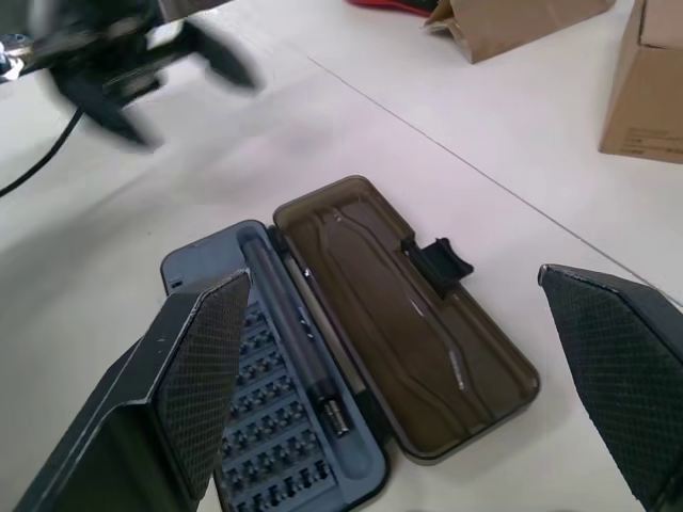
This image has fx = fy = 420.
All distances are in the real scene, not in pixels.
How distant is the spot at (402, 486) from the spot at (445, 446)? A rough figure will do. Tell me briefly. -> Looks like 3 cm.
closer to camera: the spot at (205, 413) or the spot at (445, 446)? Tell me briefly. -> The spot at (205, 413).
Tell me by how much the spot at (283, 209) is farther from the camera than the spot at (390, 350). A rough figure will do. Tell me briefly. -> The spot at (283, 209) is 9 cm farther back.
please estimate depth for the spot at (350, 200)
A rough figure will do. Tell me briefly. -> Roughly 33 cm from the viewpoint.
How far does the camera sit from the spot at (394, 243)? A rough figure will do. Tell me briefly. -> Roughly 29 cm from the viewpoint.
